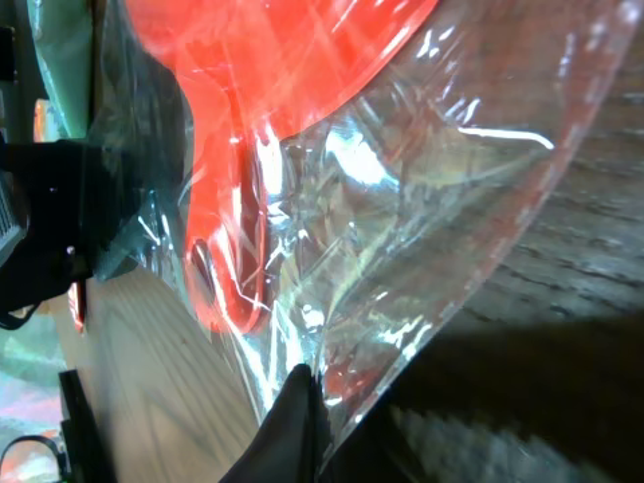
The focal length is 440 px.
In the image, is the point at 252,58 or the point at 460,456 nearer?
the point at 460,456

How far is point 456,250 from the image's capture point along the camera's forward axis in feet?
0.229

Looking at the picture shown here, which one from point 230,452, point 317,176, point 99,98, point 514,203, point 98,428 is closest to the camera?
point 514,203

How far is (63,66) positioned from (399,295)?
0.287 meters

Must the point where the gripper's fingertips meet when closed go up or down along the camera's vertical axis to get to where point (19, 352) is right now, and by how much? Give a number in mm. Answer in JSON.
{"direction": "down", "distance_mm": 203}

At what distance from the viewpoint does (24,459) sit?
0.463m

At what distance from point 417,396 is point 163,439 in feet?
0.637

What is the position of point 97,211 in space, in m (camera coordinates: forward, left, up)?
(0.186, 0.098, 0.013)

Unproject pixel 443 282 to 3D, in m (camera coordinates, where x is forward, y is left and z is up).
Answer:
(0.072, -0.020, -0.007)

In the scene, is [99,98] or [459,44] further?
[99,98]

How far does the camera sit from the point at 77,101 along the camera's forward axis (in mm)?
285

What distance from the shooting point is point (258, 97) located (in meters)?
0.110

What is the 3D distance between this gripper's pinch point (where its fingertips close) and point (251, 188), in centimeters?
5.6

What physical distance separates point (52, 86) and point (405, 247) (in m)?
0.292

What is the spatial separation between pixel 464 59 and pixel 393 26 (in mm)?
16

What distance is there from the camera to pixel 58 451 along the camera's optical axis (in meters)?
0.456

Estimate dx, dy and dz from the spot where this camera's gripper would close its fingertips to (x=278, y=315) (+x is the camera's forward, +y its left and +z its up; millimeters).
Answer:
(19, 9, 15)

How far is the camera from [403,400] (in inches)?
3.23

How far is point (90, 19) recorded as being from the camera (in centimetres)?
26.3

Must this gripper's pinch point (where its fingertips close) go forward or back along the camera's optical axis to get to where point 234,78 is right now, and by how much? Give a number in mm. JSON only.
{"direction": "forward", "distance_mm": 23}

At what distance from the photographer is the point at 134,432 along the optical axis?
28.7 centimetres

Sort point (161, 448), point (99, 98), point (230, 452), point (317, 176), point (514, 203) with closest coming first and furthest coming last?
1. point (514, 203)
2. point (317, 176)
3. point (230, 452)
4. point (161, 448)
5. point (99, 98)

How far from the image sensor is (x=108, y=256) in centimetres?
19.1

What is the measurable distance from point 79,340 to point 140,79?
1.302 feet

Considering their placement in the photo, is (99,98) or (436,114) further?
(99,98)

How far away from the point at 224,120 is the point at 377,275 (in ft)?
0.229

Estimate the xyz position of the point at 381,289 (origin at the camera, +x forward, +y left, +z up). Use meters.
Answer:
(0.083, -0.011, -0.009)
